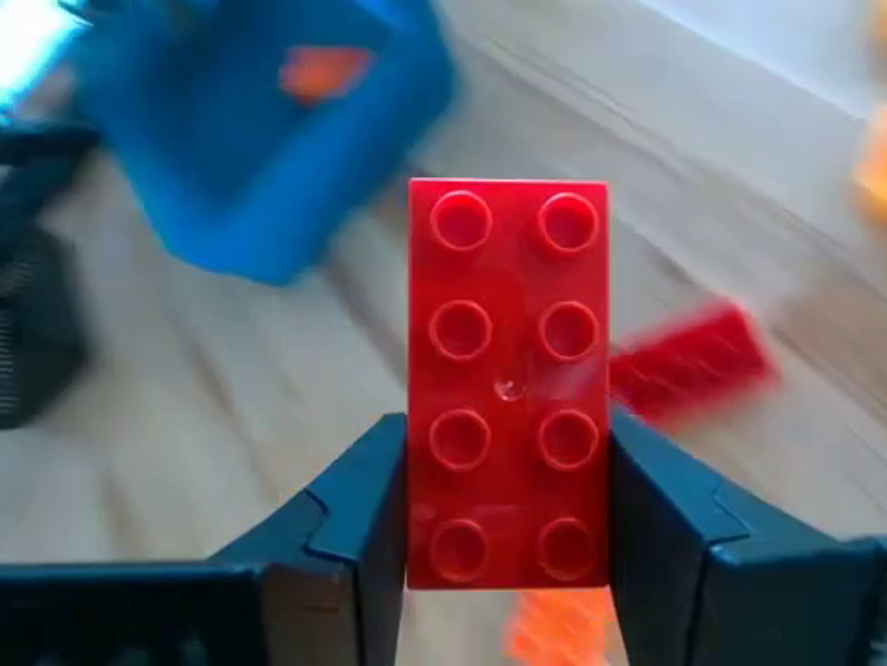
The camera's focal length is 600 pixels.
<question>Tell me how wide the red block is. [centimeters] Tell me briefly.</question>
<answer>I'd estimate 3.1 cm.</answer>
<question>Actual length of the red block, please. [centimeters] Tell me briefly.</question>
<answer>6.2 cm, roughly.</answer>
